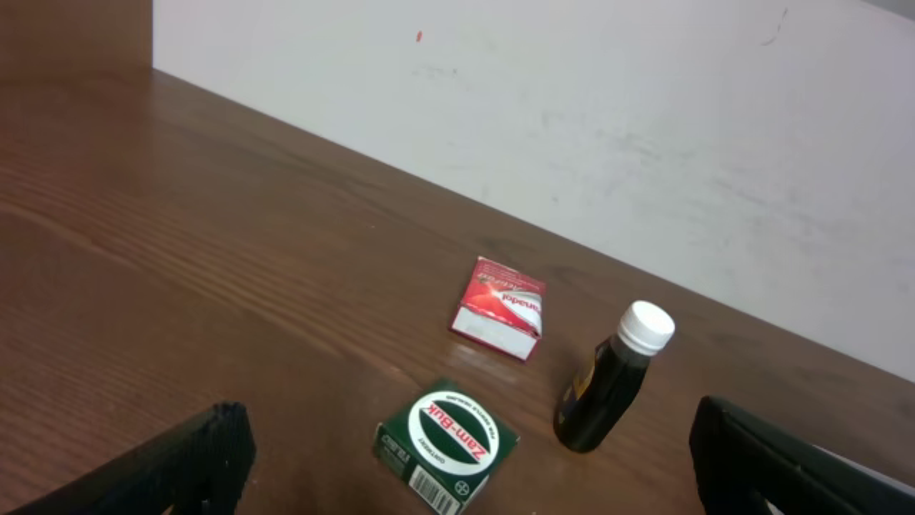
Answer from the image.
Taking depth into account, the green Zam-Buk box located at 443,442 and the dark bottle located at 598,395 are 10.7 cm apart.
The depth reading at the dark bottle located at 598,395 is 29.9 cm.
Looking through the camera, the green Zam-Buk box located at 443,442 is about 25.8 cm away.
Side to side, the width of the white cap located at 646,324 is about 2.9 cm.
